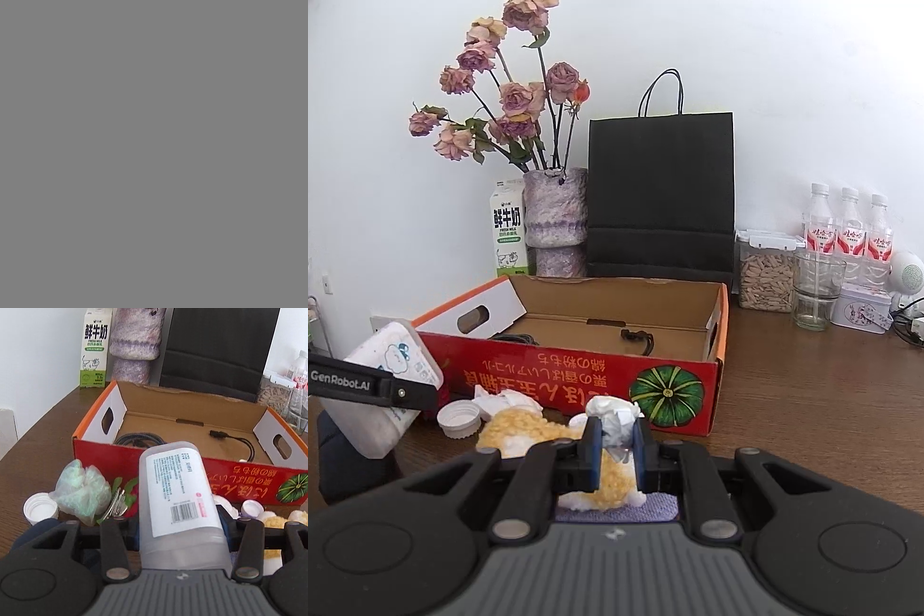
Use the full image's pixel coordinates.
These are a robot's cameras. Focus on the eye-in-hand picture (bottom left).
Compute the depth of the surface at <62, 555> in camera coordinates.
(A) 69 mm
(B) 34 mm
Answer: A
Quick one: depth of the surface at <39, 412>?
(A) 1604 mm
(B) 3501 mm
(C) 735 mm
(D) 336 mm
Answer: C
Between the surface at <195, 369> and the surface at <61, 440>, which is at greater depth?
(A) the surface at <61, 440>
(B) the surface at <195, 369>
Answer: B
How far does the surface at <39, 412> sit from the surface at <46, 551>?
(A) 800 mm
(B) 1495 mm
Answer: A
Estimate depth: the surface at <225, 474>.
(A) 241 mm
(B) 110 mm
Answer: A
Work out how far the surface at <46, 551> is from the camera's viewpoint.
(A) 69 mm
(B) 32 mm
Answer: A
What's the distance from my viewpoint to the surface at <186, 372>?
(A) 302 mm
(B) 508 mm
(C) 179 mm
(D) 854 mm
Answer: B
